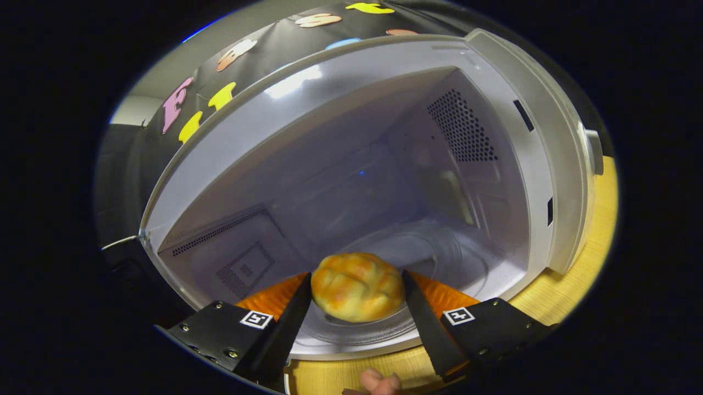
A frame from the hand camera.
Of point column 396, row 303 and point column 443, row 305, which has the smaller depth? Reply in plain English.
Weighing point column 396, row 303 against point column 443, row 305 for camera distance, the nearer is point column 443, row 305.
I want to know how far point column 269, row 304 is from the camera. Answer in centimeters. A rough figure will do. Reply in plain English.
Looking through the camera, point column 269, row 304 is about 9 cm away.
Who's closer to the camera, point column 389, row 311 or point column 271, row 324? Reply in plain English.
Comparing point column 389, row 311 and point column 271, row 324, the smaller distance from the camera belongs to point column 271, row 324.
